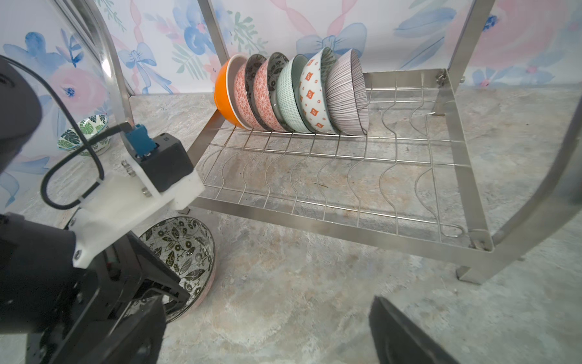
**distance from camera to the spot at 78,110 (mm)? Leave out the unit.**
598

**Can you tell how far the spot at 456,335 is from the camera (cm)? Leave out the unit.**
21.9

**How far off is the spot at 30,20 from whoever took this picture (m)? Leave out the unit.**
0.483

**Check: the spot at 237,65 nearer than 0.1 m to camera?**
no

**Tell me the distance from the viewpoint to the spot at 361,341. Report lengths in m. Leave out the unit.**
0.222

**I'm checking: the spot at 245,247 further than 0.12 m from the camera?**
yes

